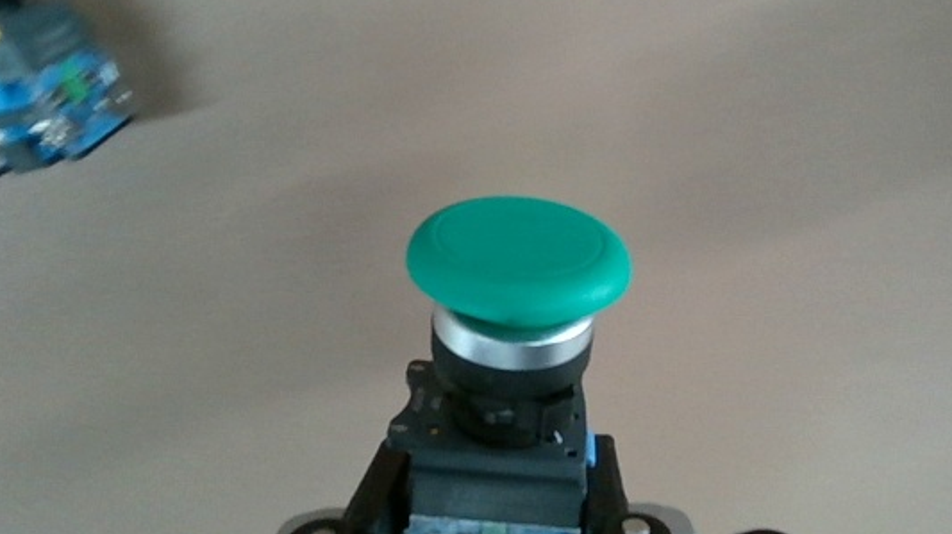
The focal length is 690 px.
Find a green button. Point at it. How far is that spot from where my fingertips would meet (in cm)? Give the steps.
Where the fingertips would meet: pixel (498, 474), depth ≈ 16.4 cm
Green button: pixel (502, 259), depth ≈ 11.7 cm
Forward = object depth - fingertip depth = 11.7 - 16.4 = -4.7 cm
Right of the fingertips ≈ 0.4 cm
Down from the fingertips ≈ -5.4 cm
Distance = sqrt(forward^2 + right^2 + down^2) = sqrt((-4.7)^2 + 0.4^2 + (-5.4)^2) = 7.2 cm
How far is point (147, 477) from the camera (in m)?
0.287
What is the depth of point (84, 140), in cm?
19.2
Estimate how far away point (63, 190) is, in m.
0.226
